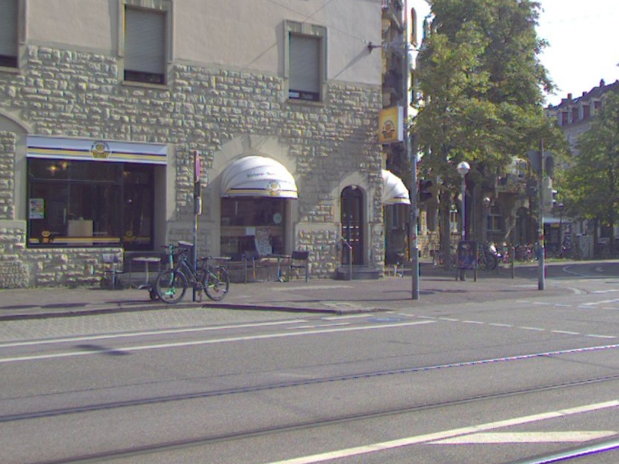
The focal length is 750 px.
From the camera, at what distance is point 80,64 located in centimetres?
1881

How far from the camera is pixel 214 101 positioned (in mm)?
20816

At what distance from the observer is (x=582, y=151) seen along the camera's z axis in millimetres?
55963

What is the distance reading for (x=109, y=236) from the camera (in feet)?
65.8

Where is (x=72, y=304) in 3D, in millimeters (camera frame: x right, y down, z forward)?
(-4608, 1350, 14577)

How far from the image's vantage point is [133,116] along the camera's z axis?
19.6 m

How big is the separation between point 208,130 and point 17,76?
516cm

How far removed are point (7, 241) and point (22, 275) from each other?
2.80 ft

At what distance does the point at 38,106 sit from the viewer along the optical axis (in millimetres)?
18259

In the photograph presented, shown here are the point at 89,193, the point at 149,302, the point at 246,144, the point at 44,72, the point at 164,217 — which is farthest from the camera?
the point at 89,193

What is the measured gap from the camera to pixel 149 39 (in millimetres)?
20090

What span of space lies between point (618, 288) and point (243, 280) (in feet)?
31.4

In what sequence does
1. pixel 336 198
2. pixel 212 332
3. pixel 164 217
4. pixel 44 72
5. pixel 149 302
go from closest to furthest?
pixel 212 332
pixel 149 302
pixel 44 72
pixel 164 217
pixel 336 198

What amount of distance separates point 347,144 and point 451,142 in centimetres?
1036

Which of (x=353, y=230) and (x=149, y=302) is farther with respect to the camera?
(x=353, y=230)

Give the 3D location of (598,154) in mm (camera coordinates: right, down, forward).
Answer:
(20446, -5292, 53069)

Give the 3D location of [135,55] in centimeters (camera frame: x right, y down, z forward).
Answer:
(-463, -451, 1983)

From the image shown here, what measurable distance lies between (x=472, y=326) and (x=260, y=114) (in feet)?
38.0

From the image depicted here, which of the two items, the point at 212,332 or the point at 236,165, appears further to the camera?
the point at 236,165

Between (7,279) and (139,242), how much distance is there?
148 inches

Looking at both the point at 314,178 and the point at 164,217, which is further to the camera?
the point at 314,178

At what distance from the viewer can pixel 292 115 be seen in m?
22.2

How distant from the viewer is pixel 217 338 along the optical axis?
423 inches
